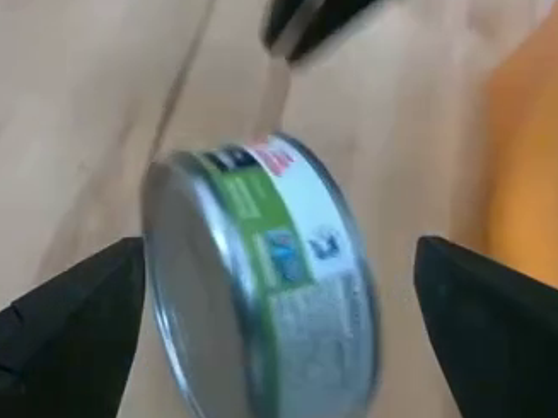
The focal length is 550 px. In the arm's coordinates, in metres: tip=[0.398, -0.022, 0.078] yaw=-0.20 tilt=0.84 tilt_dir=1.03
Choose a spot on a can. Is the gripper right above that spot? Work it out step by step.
Can: pixel (256, 292)
Where the gripper would land: (267, 267)
Offset right in the image ≈ -0.003 m
Offset up in the image ≈ -0.006 m
Image right, in the arm's axes = (cos(yaw), sin(yaw)) = (cos(-0.20), sin(-0.20)) = (0.980, -0.199)
Image up, in the arm's axes = (-sin(yaw), cos(yaw)) = (0.199, 0.980)
Move = offset right * image right + offset up * image up = -0.003 * (0.980, -0.199) + (-0.006) * (0.199, 0.980) = (-0.004, -0.005) m
Target = tip + move = (0.398, -0.022) + (-0.004, -0.005) = (0.394, -0.027) m
Distance to move = sqrt((-0.004)^2 + (-0.005)^2) = 0.006 m
Lined up (within 0.02 m)? 0.006 < 0.02, so yes
